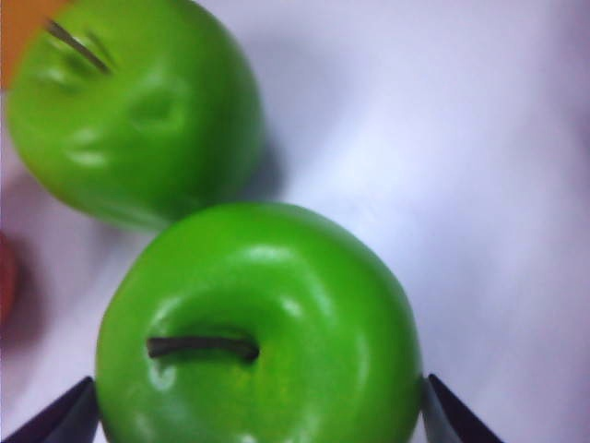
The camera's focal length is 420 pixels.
Question: What is the vertical displacement of the apple at column 135, row 113 from the gripper axis in the end effector's frame, in cm?
Answer: 4.4cm up

Question: Do I correct left or right to get aligned with the apple at column 135, row 113?
Answer: Left

